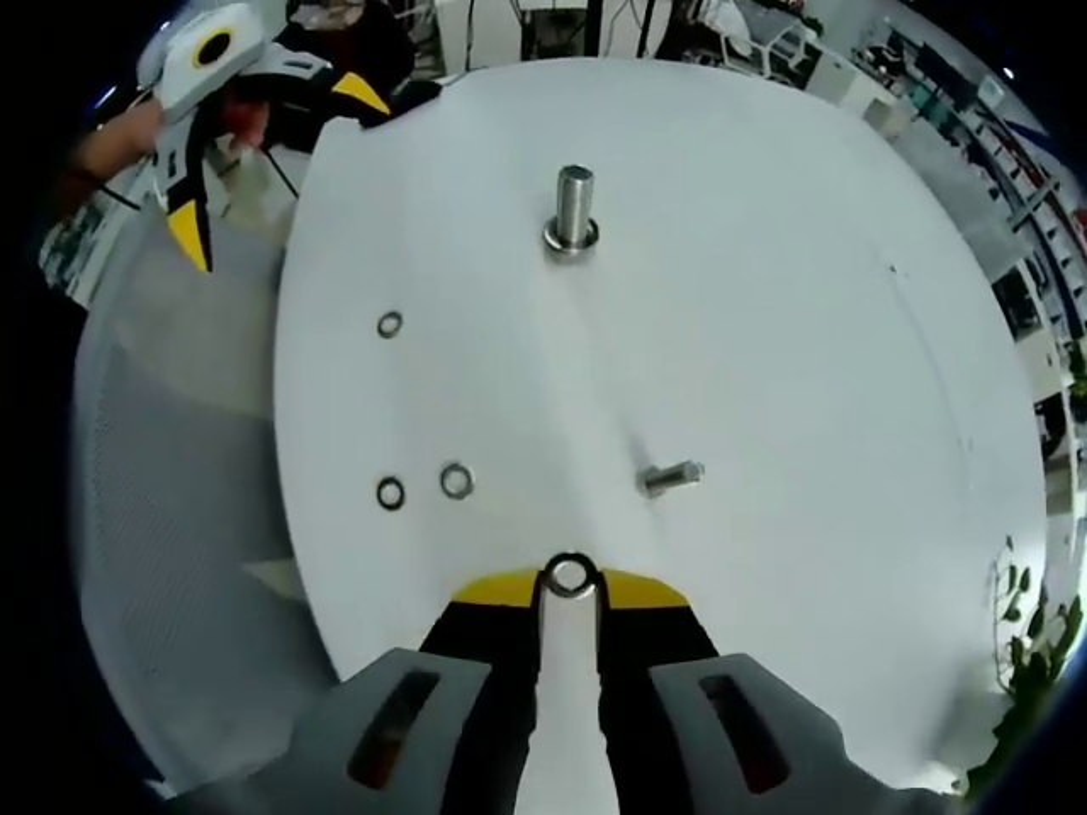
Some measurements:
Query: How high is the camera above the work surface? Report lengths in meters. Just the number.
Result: 0.18
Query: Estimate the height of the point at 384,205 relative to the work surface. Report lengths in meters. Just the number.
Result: 0.00
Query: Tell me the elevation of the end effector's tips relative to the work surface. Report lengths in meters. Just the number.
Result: 0.05
